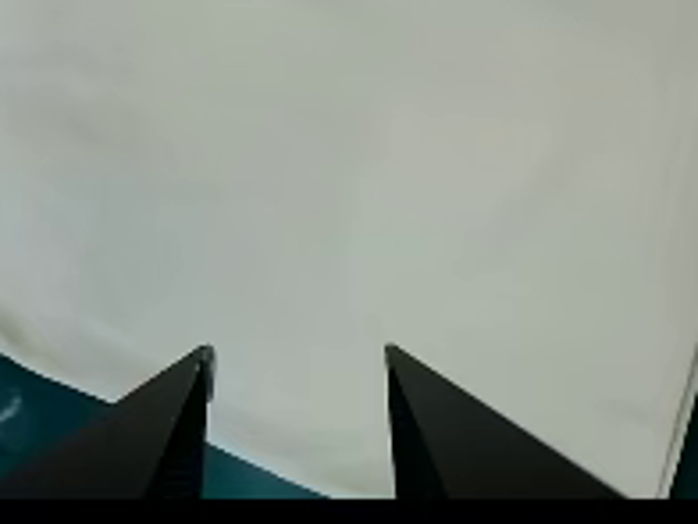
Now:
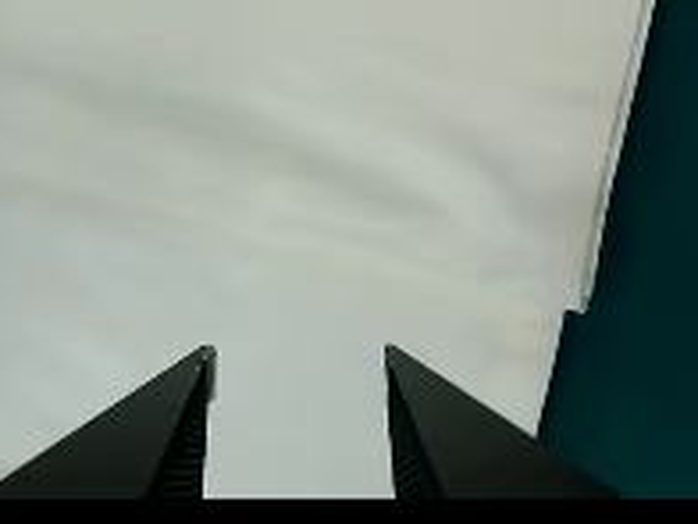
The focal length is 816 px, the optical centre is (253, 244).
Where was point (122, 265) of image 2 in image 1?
[298, 375]
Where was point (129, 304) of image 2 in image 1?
[302, 414]
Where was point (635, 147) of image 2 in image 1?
out of view
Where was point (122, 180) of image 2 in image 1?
[305, 294]
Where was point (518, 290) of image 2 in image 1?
out of view
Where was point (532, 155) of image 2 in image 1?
out of view
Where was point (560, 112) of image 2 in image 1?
out of view
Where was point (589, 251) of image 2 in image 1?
out of view
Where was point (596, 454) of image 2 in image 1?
out of view
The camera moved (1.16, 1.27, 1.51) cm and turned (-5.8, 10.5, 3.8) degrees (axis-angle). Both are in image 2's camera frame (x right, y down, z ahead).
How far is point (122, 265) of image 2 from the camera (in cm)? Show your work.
Match in image 1: (298, 375)
Lens distortion: small
Without the rotation = (298, 375) rotated by (5.8, -10.5, -3.8) degrees = (154, 293)
Shift in x = 154 − 122 = 32 px
Pixels from centre = 154 − 253 = -99 px
Depth = (focal length × move right − pixels from centre × move ahead) / shift = (816 × 1.16 − (-99) × 1.51) / 32 = (946.56 − (-149.49)) / 32 = 1096.05 / 32 = 34.3 cm
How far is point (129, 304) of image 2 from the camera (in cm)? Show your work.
Match in image 1: (302, 414)
Lens distortion: small
Without the rotation = (302, 414) rotated by (5.8, -10.5, -3.8) degrees = (161, 331)
Shift in x = 161 − 129 = 32 px
Pixels from centre = 161 − 253 = -92 px
Depth = (focal length × move right − pixels from centre × move ahead) / shift = (816 × 1.16 − (-92) × 1.51) / 32 = (946.56 − (-138.92)) / 32 = 1085.48 / 32 = 33.9 cm
